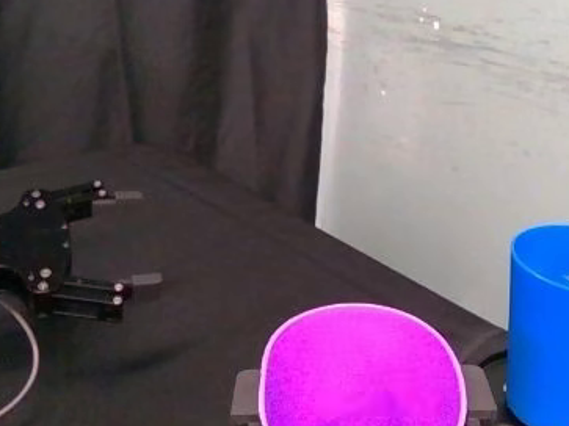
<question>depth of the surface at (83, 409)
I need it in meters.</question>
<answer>That's 0.424 meters.</answer>
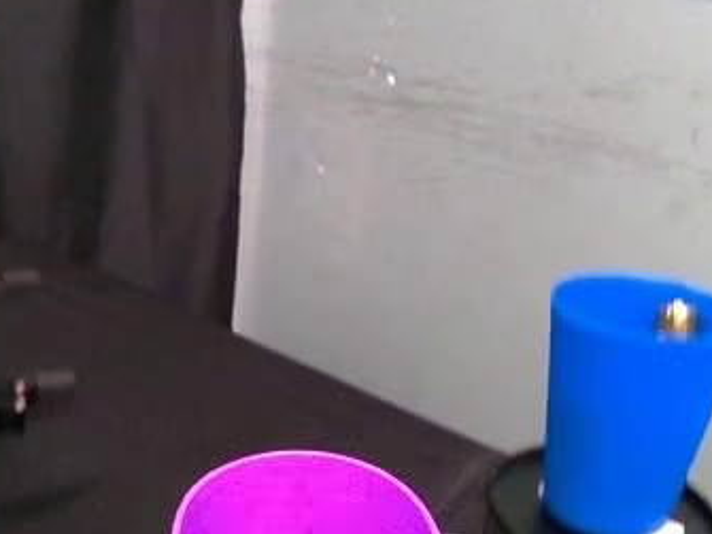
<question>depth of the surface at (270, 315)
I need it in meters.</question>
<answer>That's 1.083 meters.</answer>
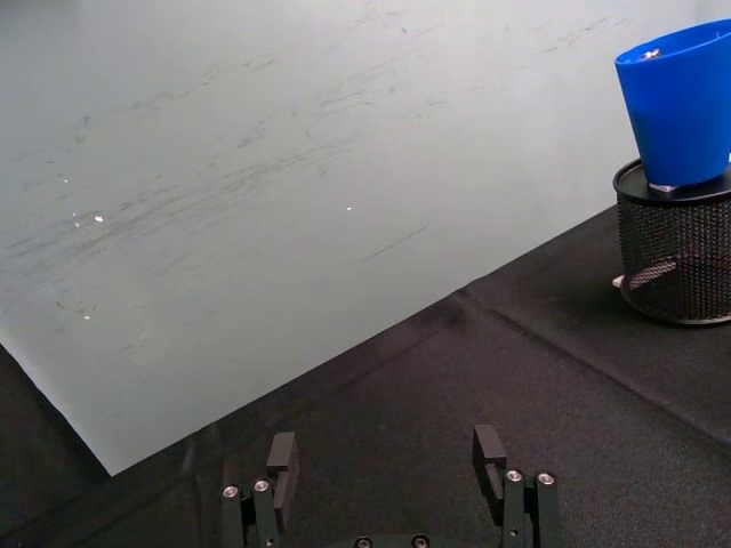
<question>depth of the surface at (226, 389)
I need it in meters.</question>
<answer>That's 0.725 meters.</answer>
